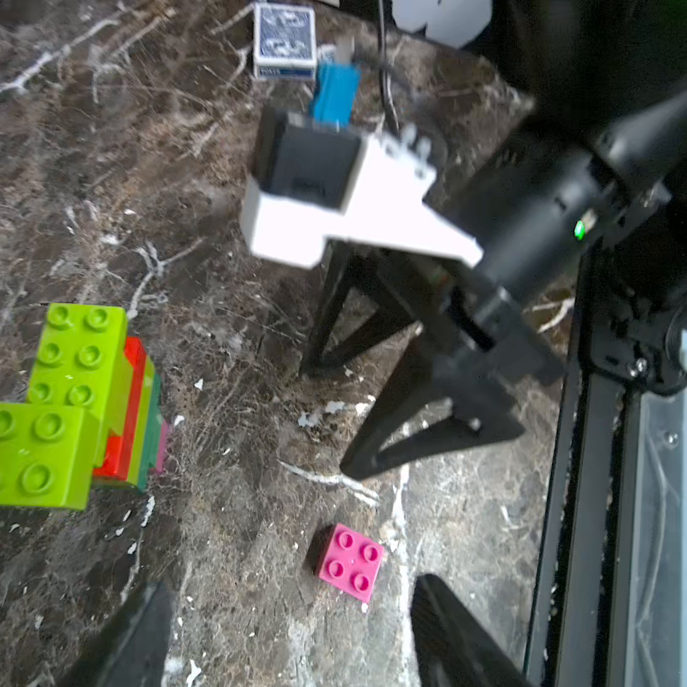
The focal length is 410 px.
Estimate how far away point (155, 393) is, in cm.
24.8
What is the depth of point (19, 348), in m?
0.304
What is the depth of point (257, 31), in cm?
44.6
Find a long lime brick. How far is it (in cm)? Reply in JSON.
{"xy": [33, 463], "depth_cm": 13.5}
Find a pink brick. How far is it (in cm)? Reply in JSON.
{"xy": [353, 555], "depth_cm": 24.9}
